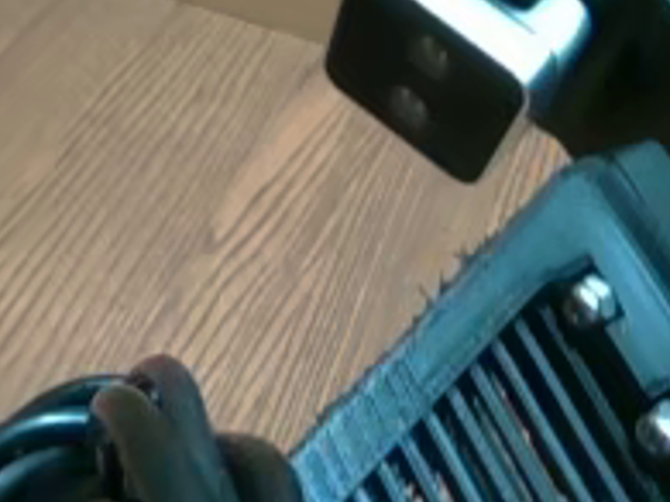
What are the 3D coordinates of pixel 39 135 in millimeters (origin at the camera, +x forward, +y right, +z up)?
(731, -197, 77)

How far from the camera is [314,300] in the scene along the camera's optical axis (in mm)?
667

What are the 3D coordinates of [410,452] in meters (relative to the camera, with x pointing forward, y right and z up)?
(0.163, 0.011, -0.029)

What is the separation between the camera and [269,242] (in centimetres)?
69.9

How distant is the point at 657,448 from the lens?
6.25 inches

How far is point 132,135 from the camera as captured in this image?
75.0 centimetres

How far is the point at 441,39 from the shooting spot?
0.646ft

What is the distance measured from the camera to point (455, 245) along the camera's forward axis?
0.730 metres

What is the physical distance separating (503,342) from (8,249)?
526 millimetres

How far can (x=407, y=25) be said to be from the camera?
0.200 m

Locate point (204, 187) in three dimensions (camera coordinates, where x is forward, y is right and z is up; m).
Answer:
(0.724, -0.086, 0.042)

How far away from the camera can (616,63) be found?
20.0 cm

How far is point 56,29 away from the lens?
82.8cm
